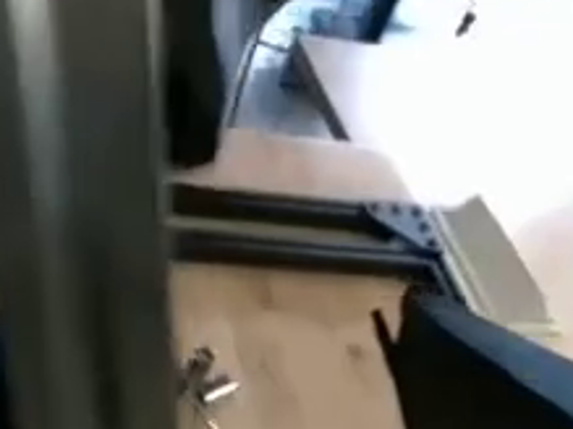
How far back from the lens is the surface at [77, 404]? Roughly 7.4 cm
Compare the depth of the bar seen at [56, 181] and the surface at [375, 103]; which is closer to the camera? The bar seen at [56, 181]
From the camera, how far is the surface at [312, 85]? Roughly 112.3 cm
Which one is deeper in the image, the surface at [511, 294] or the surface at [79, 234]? The surface at [511, 294]
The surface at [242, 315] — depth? Roughly 65.5 cm
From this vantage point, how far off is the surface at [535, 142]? Roughly 114.9 cm
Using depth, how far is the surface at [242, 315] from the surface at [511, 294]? Roughly 27.6 cm
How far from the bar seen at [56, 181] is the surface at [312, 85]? Roughly 107.3 cm
